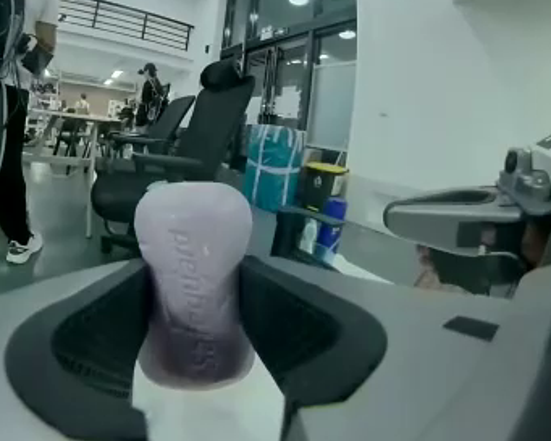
The spot at (128, 84) or the spot at (189, 306), farther from camera? Tell me briefly.
Answer: Farther: the spot at (128, 84)
Check which of the spot at (361, 202) and the soap at pixel (193, 280) is farther from the camera. Tell me briefly.
Answer: The spot at (361, 202).
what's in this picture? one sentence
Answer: A pale purple, rounded object with raised lettering sits between black gripper fingers, with office chairs, desks, people and a teal bag in the room behind.
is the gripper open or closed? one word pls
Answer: Open
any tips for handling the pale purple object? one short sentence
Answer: Grip it gently by its sides at the narrower middle so it doesn't slip.
